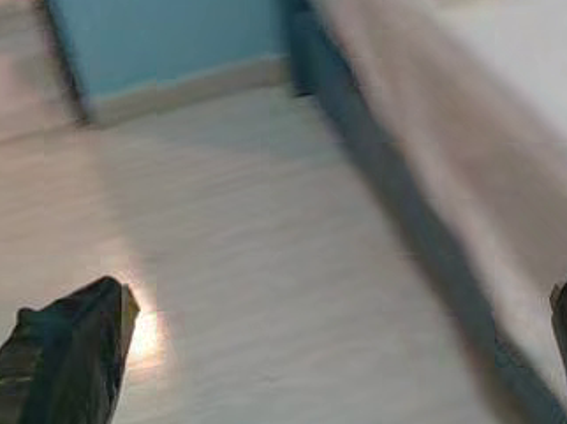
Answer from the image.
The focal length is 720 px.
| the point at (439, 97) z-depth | 32.2 in |
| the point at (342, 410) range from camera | 36.5 in |
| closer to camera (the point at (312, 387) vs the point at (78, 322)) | the point at (78, 322) |
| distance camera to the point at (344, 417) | 36.2 in |
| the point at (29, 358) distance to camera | 3.1 in |
